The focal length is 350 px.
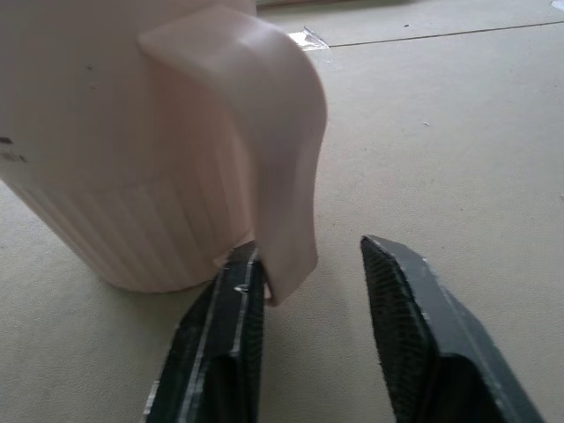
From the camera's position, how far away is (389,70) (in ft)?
0.75

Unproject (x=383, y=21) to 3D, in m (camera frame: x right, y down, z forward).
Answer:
(0.088, -0.158, 0.287)

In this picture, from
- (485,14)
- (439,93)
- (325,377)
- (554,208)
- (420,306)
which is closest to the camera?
(420,306)

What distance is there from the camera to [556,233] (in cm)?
12.7

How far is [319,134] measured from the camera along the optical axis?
75mm

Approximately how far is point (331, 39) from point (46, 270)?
9.74 inches

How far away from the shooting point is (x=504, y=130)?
0.17m

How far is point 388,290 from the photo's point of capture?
75 millimetres

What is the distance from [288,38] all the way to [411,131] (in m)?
0.13

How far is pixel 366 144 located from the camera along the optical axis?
0.568 ft

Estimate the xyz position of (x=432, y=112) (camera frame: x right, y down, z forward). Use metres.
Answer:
(0.085, -0.054, 0.190)

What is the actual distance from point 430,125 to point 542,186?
5.9cm

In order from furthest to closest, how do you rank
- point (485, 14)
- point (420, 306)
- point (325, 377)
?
1. point (485, 14)
2. point (325, 377)
3. point (420, 306)

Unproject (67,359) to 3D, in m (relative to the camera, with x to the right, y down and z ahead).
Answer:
(-0.065, 0.046, 0.106)

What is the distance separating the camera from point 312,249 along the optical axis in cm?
8.9

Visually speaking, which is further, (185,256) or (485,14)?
(485,14)

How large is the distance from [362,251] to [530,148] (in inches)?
5.13

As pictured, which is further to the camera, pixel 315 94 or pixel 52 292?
pixel 52 292

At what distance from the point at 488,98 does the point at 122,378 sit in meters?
0.23

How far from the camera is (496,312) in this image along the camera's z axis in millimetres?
108

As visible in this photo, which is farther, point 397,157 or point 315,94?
point 397,157

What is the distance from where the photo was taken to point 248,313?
67 mm

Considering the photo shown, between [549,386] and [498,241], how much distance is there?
0.166 ft
